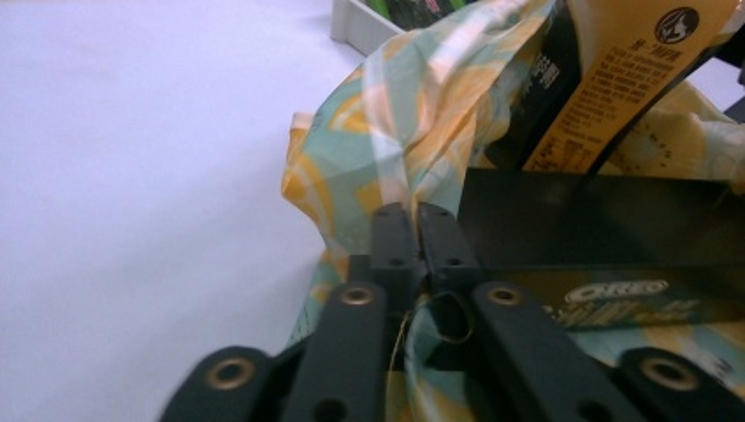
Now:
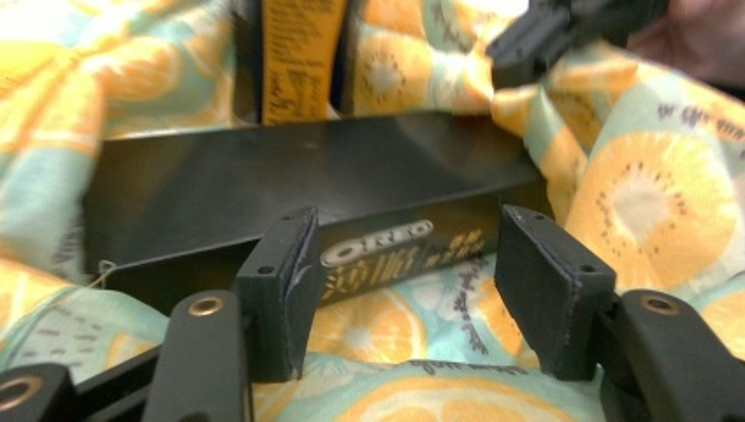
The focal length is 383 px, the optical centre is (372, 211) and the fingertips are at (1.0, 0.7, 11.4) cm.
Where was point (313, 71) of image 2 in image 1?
[589, 145]
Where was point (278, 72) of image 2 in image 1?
[557, 139]
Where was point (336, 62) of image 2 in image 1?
[613, 141]
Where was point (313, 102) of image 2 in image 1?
[573, 170]
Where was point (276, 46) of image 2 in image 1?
[569, 119]
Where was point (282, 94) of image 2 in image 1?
[550, 156]
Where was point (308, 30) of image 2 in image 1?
[606, 112]
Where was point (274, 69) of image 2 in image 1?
[555, 136]
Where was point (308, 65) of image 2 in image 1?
[587, 140]
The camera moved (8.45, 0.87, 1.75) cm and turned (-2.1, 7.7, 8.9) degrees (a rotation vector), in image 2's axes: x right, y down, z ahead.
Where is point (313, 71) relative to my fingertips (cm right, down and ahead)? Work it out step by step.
In image 1: (589, 145)
Lens distortion: small
With the camera's turn undone = (589, 145) rotated by (2.1, -7.7, -8.9) degrees = (514, 108)
Parallax in x = 514 - 313 = 201 px
Pixels from centre = 514 - 372 = 142 px
Depth = (focal length * move right - pixels from centre * move ahead) / parallax = (383 * 8.45 - 142 * 1.75) / 201 = (3236.35 - 248.5) / 201 = 2987.85 / 201 = 14.9 cm
Right of the camera = (x - centre x) * depth / focal length = (313 - 372) * 14.9 / 383 = -2.3 cm
Down from the camera = (y - centre y) * depth / focal length = (71 - 211) * 14.9 / 383 = -5.4 cm
Offset = (right, down, depth) - fingertips = (-2.3, -5.4, 14.9) - (1.0, 0.7, 11.4) = (-3.3, -6.1, 3.5) cm
Between the fingers? no
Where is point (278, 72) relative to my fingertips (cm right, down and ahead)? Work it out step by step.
In image 1: (557, 139)
Lens distortion: small
With the camera's turn undone = (557, 139) rotated by (2.1, -7.7, -8.9) degrees = (485, 106)
Parallax in x = 485 - 278 = 207 px
Pixels from centre = 485 - 372 = 113 px
Depth = (focal length * move right - pixels from centre * move ahead) / parallax = (383 * 8.45 - 113 * 1.75) / 207 = (3236.35 - 197.75) / 207 = 3038.6 / 207 = 14.7 cm
Right of the camera = (x - centre x) * depth / focal length = (278 - 372) * 14.7 / 383 = -3.6 cm
Down from the camera = (y - centre y) * depth / focal length = (72 - 211) * 14.7 / 383 = -5.3 cm
Offset = (right, down, depth) - fingertips = (-3.6, -5.3, 14.7) - (1.0, 0.7, 11.4) = (-4.6, -6.0, 3.3) cm
Between the fingers? no
